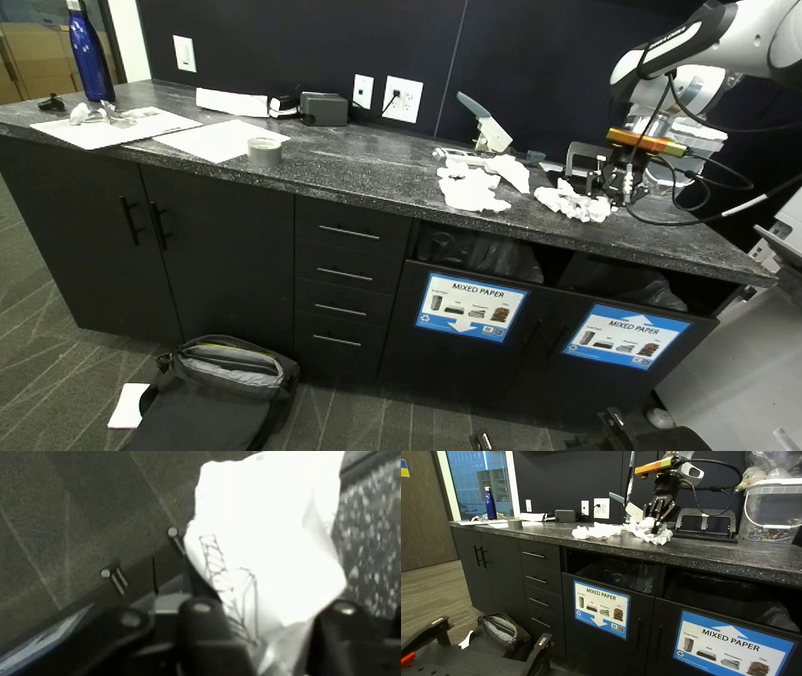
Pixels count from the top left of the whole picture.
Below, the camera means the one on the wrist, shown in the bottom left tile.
the spot at 124,508 camera depth (centimetres):
108
camera range to the crumpled white paper scrap at 270,521 (centimetres):
14
viewer distance to the spot at 185,456 (centimetres):
108
the spot at 232,540 camera distance (centimetres):
14
the spot at 131,567/the spot at 392,583 closer to camera:
spot at 392,583
